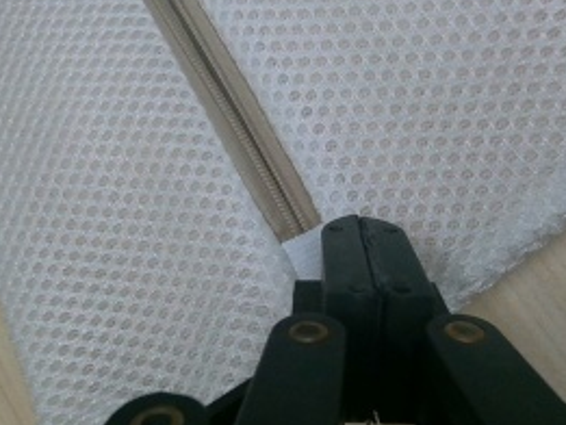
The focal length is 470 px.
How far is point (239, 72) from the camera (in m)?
0.124
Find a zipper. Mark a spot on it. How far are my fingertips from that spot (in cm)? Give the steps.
Where the fingertips would meet: at (355, 257), depth ≈ 11.2 cm
Zipper: at (220, 92), depth ≈ 12.4 cm
Forward = object depth - fingertip depth = 12.4 - 11.2 = 1.2 cm
Right of the fingertips ≈ -3.5 cm
Down from the fingertips ≈ -4.3 cm
Distance = √(forward² + right² + down²) = √(1.2² + (-3.5)² + (-4.3)²) = 5.7 cm
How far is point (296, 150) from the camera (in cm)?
11.7
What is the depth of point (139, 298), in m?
0.121
